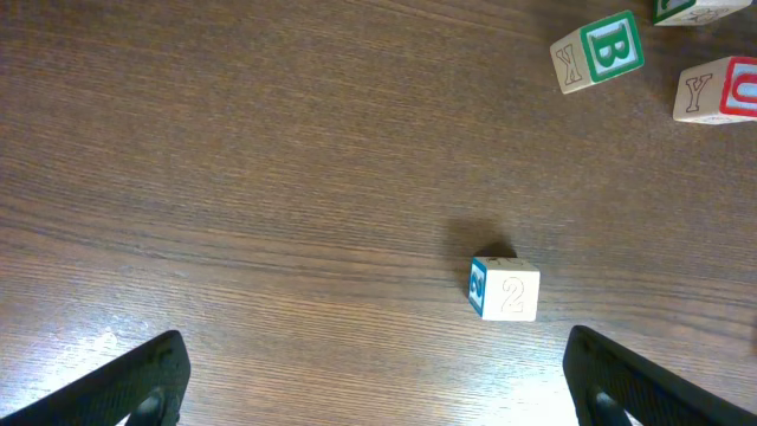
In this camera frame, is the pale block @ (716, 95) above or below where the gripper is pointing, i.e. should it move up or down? I'd say up.
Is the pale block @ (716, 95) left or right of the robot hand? Right, judging by the image.
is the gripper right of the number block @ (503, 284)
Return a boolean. False
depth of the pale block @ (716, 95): Approximately 8.1 inches.
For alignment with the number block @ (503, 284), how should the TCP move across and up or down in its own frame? It's 2.7 inches right and 2.2 inches down.
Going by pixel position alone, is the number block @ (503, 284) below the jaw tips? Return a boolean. False.
